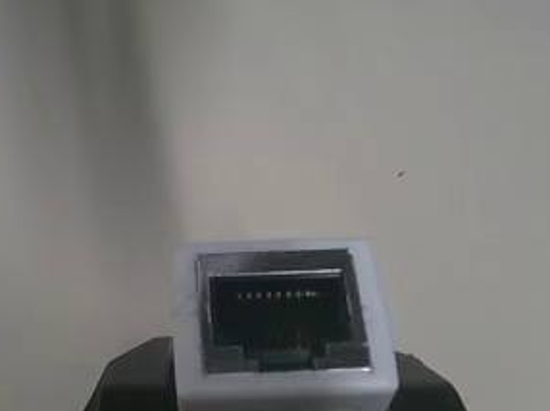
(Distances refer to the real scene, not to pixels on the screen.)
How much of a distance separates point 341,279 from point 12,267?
2.15 inches

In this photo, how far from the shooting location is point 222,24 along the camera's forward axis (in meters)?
0.14

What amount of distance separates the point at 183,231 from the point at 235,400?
50 millimetres

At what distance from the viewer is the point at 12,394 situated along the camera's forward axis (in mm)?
97

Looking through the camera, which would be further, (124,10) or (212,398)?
(124,10)

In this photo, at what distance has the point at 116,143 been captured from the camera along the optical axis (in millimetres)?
124

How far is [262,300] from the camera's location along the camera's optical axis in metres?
0.08

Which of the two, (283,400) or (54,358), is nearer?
(283,400)

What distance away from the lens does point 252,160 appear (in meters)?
0.12

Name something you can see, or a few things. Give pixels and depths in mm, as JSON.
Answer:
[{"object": "white coupler", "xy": [277, 360], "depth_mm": 72}]

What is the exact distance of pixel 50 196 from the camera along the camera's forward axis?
0.12 meters

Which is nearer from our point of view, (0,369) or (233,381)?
(233,381)

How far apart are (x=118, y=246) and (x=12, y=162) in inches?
0.91

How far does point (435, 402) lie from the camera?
0.08 metres

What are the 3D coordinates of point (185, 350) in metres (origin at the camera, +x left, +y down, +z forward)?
(0.009, 0.014, 0.072)

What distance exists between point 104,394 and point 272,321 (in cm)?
1.8

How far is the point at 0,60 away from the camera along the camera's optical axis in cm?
13.0

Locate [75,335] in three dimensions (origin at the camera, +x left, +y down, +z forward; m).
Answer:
(0.028, 0.018, 0.103)
